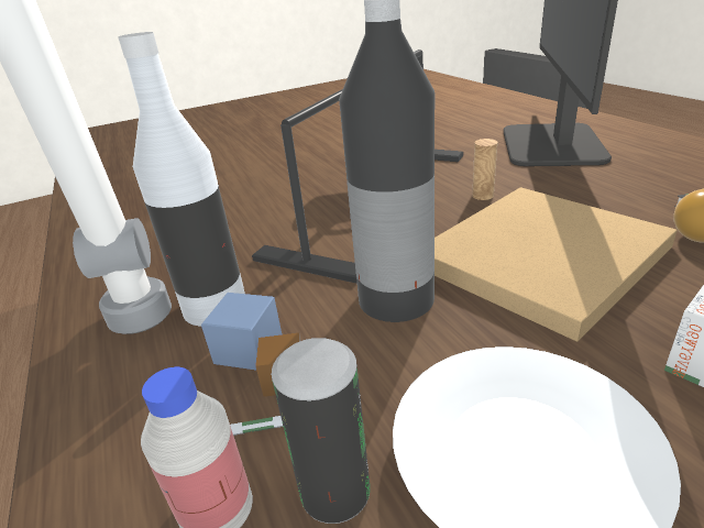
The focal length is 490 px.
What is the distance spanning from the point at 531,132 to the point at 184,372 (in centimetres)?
89.8

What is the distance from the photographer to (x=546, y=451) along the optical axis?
0.383 meters

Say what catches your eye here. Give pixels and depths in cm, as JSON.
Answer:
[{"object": "box", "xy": [550, 257], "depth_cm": 57.4}, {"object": "can", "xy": [323, 427], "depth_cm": 29.5}, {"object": "bottle", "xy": [194, 453], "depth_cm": 30.3}, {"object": "block", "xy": [240, 328], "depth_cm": 46.7}]

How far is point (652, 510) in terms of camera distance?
322 mm

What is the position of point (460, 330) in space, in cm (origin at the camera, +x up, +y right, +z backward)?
(-7.0, 11.4, -51.8)

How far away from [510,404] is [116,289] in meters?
0.426

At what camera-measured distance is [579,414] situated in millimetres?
407

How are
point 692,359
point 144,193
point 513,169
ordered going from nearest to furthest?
1. point 692,359
2. point 144,193
3. point 513,169

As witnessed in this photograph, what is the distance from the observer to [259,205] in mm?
835

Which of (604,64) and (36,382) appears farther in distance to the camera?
(604,64)

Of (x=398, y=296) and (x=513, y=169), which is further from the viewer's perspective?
(x=513, y=169)

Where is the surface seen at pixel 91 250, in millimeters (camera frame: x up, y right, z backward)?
(14, -270, -511)

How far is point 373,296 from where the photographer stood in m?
0.531

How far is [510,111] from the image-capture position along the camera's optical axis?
116.6 centimetres

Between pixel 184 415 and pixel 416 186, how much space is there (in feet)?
0.923

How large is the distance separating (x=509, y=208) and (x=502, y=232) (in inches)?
2.85

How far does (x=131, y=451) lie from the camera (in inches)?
16.62

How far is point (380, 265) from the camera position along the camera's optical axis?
50.4cm
